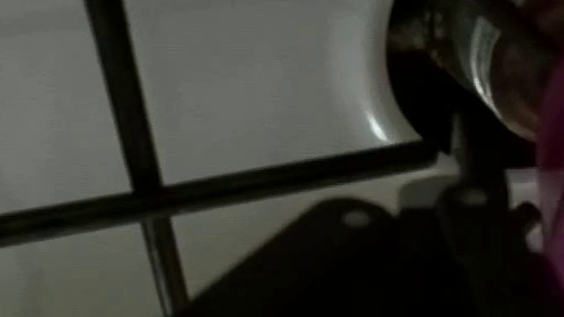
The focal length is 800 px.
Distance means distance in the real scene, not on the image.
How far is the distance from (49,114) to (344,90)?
0.258 ft

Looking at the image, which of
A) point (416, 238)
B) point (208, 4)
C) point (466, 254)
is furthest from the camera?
point (208, 4)

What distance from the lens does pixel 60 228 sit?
0.18 metres

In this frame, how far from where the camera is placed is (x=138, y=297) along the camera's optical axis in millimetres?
261

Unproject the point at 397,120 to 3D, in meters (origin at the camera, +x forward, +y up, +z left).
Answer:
(0.235, 0.011, -0.035)

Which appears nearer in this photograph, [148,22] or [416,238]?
[416,238]

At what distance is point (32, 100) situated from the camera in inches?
8.47

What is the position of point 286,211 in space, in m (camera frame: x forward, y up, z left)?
(0.251, -0.016, -0.002)

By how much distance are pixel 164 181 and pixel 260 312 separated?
139 millimetres

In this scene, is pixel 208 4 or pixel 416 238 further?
pixel 208 4

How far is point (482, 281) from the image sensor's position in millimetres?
97

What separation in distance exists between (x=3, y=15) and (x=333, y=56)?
83 mm

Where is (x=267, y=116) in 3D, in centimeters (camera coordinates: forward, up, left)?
(22.9, 1.2, 0.4)

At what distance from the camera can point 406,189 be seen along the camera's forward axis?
25.1 centimetres

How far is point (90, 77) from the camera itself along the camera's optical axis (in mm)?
214

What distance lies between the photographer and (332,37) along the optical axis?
0.22 metres

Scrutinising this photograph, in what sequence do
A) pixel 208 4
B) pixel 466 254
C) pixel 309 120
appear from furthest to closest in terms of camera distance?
pixel 309 120, pixel 208 4, pixel 466 254

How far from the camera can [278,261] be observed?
0.364ft

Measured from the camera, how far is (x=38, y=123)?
0.22 meters

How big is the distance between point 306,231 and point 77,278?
151 millimetres

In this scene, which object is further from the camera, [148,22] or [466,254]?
[148,22]

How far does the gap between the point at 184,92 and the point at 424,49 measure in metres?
0.07
